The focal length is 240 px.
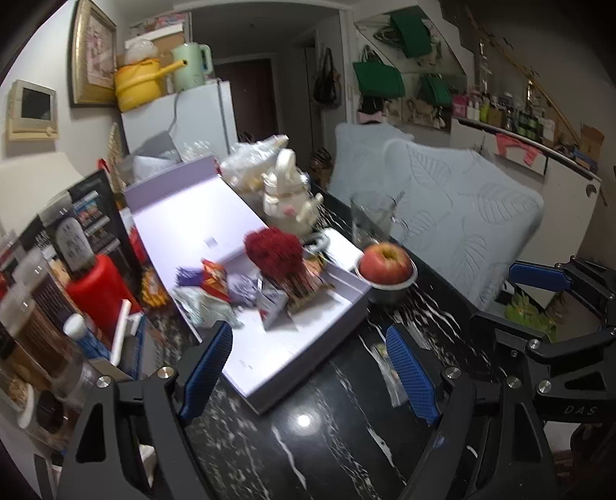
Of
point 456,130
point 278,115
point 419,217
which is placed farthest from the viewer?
point 278,115

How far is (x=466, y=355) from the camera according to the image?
0.26 meters

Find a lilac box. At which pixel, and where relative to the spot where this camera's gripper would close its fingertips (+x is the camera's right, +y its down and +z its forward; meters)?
[308,346], offset (0.002, 0.062, 0.123)

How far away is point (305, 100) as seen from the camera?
8.748 feet

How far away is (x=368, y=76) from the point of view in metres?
1.40

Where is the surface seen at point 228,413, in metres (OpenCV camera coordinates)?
(-0.097, 0.189, 0.236)

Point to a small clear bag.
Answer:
[386, 375]

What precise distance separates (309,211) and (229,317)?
9.81 inches

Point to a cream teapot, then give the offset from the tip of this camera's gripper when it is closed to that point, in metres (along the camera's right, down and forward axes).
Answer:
(288, 199), offset (-0.034, -0.151, 0.311)

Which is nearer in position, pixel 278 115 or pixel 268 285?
pixel 268 285

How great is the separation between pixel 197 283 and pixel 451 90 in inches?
107.99

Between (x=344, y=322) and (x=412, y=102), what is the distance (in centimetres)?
249.0

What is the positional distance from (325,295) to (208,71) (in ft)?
3.76

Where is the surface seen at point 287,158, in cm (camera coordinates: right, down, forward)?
(-3.5, -18.7, 40.3)

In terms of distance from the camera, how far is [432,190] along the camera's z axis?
501 millimetres

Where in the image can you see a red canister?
[98, 292]

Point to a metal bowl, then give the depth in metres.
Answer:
[390, 295], 0.334 metres

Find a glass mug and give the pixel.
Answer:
[372, 220]

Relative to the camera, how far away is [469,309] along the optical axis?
0.33 metres

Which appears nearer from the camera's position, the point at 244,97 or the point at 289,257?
the point at 289,257

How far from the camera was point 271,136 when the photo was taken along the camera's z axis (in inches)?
139.38

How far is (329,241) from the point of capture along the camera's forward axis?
0.47m

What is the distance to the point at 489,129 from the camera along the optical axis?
3.319ft
